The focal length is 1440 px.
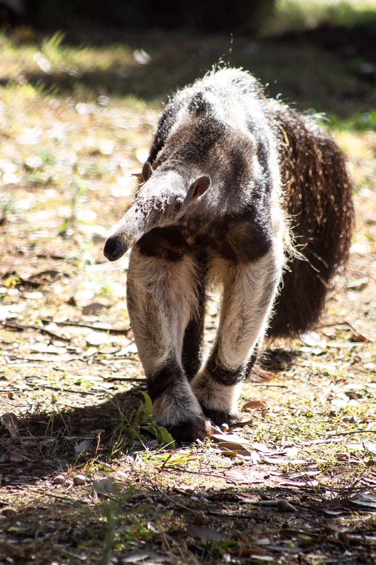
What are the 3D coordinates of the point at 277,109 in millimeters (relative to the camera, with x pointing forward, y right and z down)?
(9797, 614, -1180)

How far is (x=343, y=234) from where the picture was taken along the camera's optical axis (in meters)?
10.7

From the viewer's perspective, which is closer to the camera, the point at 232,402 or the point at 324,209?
the point at 232,402

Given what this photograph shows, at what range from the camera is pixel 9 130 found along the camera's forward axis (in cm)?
1708

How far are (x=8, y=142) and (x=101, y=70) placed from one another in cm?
694

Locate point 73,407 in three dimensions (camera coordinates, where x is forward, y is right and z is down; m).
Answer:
(7.59, -0.61, 0.66)

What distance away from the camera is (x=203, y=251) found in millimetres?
7270

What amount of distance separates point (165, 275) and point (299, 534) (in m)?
2.43

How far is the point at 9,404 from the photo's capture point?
740 centimetres

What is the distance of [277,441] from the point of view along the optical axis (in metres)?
7.26

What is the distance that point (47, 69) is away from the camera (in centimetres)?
2208

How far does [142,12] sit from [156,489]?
24.8 meters

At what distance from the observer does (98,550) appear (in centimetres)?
473

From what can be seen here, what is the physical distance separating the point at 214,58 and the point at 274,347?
1546 cm

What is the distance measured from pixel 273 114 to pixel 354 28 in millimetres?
21197

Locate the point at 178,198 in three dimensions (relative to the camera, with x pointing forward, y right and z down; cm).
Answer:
(621, -4, -36)

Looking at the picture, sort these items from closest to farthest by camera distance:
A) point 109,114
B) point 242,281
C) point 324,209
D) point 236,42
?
1. point 242,281
2. point 324,209
3. point 109,114
4. point 236,42

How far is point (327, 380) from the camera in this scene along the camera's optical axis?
918 centimetres

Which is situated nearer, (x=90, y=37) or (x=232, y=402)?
(x=232, y=402)

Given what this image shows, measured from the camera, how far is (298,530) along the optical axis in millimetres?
5266

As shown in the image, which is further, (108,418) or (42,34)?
(42,34)

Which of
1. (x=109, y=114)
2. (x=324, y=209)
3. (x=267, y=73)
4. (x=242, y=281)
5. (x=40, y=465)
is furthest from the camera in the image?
(x=267, y=73)

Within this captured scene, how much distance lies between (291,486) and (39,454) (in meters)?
1.12
